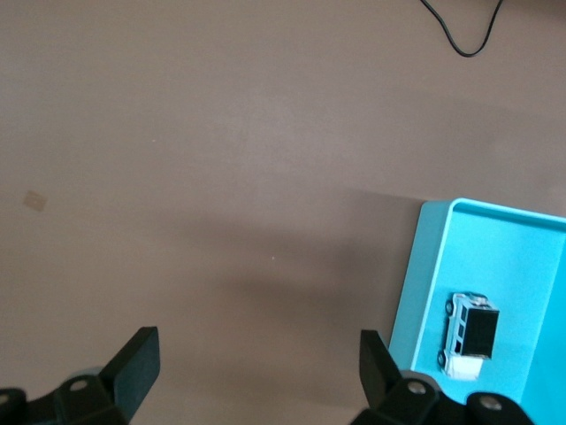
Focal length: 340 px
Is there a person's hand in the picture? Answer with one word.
No

Give the depth of the point at 329,62 relative to the camera. Answer in centimetres.
47

quick q: the bin at pixel 424,292 under 25cm from the cam? True or false?
False

Depth ordering question: the point at 386,387 in front of the point at 187,281 relative to the camera? True or false?
True

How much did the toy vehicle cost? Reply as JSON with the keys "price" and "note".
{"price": null, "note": "The photo can't show what the toy vehicle cost."}

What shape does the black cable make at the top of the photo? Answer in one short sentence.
It dips down in a U-like curve.

Find the depth of the point at 276,110. Answer in centimetres.
48

